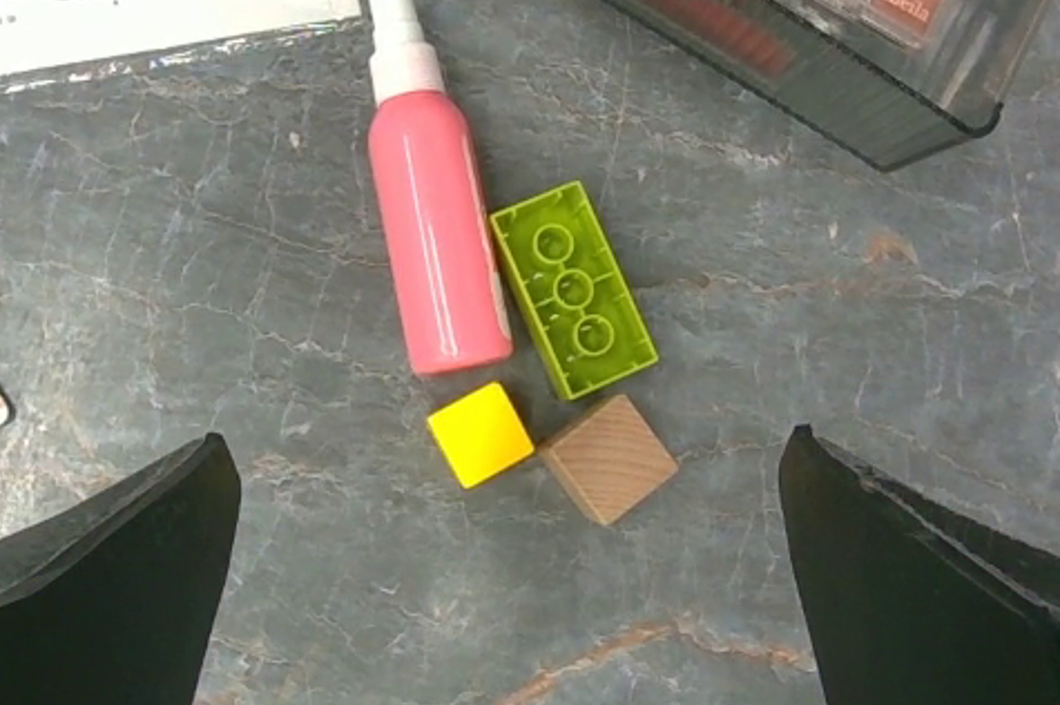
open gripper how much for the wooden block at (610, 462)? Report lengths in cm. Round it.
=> 3
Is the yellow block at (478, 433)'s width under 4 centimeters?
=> yes
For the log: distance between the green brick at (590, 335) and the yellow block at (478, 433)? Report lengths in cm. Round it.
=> 5
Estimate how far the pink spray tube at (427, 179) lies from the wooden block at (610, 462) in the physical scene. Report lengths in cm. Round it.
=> 10
